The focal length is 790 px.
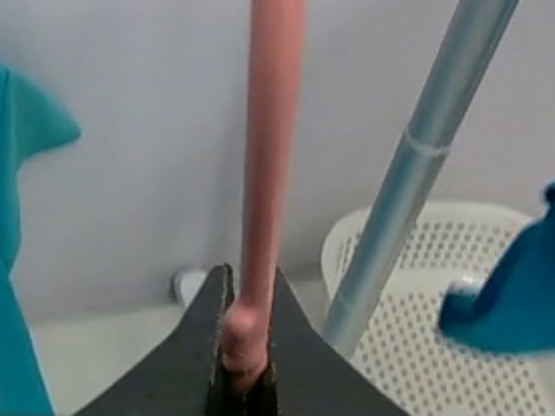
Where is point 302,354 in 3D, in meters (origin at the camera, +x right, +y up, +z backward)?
(0.003, -0.019, -0.102)

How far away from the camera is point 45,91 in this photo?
48.8 centimetres

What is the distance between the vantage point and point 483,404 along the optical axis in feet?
2.29

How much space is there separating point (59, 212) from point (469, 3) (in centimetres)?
38.7

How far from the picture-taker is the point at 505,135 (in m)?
0.72

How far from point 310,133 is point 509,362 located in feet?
0.98

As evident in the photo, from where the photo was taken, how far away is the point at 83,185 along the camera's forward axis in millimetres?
571

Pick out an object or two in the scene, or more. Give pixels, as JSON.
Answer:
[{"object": "hanger", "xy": [272, 5]}]

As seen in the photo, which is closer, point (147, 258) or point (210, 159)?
point (210, 159)

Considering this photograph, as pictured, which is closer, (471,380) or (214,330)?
(214,330)

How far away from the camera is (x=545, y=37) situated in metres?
0.63

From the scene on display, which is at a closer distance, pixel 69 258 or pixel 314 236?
pixel 69 258

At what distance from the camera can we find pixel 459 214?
737 millimetres

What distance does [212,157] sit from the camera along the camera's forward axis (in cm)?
59.9

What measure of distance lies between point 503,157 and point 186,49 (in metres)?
0.37

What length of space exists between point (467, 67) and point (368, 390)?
233mm

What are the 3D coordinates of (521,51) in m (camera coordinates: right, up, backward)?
(0.197, 0.127, -0.635)

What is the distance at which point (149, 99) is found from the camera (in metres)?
0.53
